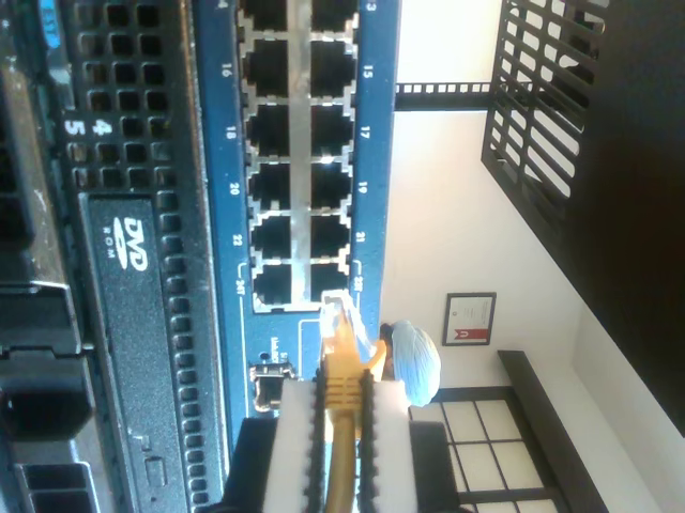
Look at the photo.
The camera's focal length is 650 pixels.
the spot at 410,353 depth: 2.1 metres
greater camera distance (the spot at 125,444, the spot at 450,103): the spot at 450,103
further back: the spot at 424,52 or the spot at 297,150: the spot at 424,52
point-to-point distance the spot at 472,119–the spot at 424,52: 0.5 metres
the spot at 125,444 ↔ the spot at 444,211 distance: 3.5 metres
dist the spot at 450,103 to the spot at 410,353: 1.3 metres
camera depth of the spot at 444,211: 3.6 metres
